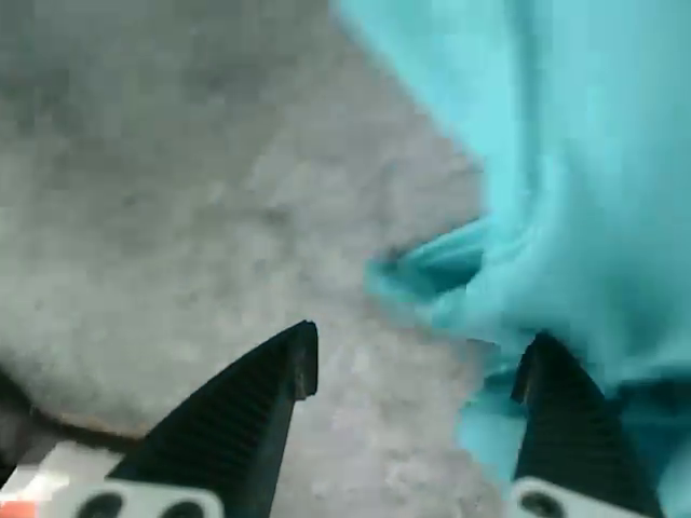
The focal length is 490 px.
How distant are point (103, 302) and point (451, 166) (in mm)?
119

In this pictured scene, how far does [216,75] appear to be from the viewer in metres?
0.111

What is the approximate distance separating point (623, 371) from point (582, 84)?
7.5 centimetres

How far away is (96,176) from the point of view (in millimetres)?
131

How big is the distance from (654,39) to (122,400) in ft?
0.661

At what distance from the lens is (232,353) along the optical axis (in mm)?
165

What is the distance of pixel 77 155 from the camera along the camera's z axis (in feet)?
0.421

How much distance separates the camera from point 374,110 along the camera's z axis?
111 mm

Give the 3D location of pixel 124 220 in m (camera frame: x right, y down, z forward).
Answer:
(-0.066, -0.011, 0.139)

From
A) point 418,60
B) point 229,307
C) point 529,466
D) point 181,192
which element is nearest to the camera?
point 529,466

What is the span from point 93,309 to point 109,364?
1.06 inches

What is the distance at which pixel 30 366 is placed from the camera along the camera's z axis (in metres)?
0.185

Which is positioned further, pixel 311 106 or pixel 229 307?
pixel 229 307

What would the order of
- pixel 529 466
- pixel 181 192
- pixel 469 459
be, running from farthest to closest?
pixel 469 459, pixel 181 192, pixel 529 466

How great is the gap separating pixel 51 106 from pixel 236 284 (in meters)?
0.066

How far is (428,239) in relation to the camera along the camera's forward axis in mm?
129

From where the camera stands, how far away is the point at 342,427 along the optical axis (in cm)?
18.3

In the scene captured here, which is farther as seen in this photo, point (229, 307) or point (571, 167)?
point (229, 307)

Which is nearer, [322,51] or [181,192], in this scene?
[322,51]

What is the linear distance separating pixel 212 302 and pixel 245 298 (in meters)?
0.012

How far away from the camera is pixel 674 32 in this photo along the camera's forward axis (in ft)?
0.302

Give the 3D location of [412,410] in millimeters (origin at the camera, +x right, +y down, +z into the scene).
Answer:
(20, 53, 172)

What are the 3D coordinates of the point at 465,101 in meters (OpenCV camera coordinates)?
(0.024, -0.035, 0.107)
